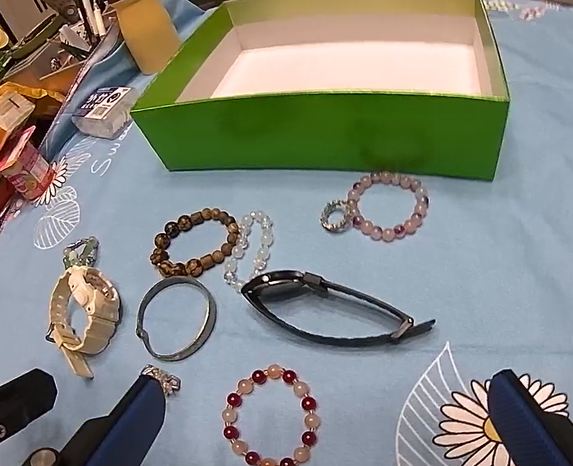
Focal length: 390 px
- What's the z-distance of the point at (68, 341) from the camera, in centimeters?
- approximately 24.4 cm
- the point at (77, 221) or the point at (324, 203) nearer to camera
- the point at (324, 203)
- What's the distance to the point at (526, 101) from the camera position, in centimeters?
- approximately 28.3 cm
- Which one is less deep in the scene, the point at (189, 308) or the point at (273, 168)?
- the point at (189, 308)
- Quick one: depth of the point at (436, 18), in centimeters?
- approximately 33.1 cm
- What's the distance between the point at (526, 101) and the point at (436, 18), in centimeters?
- approximately 12.9 cm
